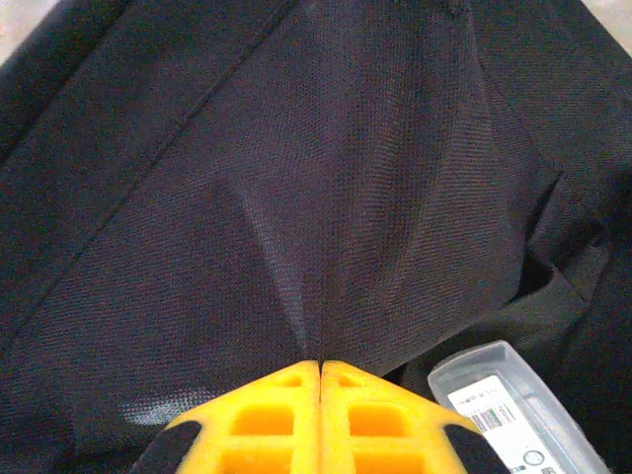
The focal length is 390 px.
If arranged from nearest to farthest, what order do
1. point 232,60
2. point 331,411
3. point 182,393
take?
point 331,411
point 182,393
point 232,60

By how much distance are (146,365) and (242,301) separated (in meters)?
0.032

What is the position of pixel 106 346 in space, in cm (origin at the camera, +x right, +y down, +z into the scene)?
(-6.1, 3.2, 11.1)

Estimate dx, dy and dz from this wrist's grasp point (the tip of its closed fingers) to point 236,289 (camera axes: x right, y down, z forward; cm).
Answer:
(-2.5, -1.4, 2.0)

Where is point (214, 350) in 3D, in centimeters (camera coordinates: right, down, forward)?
(-2.9, 3.2, 11.1)

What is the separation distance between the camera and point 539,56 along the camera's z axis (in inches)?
7.20

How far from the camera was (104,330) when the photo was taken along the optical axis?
11.3 centimetres

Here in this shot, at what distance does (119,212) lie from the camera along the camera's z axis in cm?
12.2

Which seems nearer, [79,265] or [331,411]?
[331,411]

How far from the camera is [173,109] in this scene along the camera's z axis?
0.128 meters

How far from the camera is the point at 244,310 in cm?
11.4

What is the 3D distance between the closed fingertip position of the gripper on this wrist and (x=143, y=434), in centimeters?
5.7

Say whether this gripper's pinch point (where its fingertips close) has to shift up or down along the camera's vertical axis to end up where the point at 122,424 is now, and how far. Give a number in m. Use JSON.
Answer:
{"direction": "down", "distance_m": 0.023}

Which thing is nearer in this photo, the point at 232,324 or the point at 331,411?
the point at 331,411

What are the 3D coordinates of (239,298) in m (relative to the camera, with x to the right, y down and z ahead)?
(-0.023, 0.018, 0.115)

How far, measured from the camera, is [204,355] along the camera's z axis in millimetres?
110

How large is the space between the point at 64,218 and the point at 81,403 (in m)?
0.056

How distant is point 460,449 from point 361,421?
20 mm

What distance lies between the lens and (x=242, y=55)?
13.3cm

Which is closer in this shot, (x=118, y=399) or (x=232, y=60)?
(x=118, y=399)

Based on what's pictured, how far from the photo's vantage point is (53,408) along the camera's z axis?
4.32 inches

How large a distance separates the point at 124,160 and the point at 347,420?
0.345ft

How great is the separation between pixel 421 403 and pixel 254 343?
0.182ft

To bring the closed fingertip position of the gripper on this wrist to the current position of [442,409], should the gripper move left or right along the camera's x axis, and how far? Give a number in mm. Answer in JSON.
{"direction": "right", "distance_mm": 21}

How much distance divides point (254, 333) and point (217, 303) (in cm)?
1.4

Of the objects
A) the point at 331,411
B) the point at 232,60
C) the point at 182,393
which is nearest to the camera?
the point at 331,411

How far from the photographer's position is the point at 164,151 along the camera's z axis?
0.411 feet
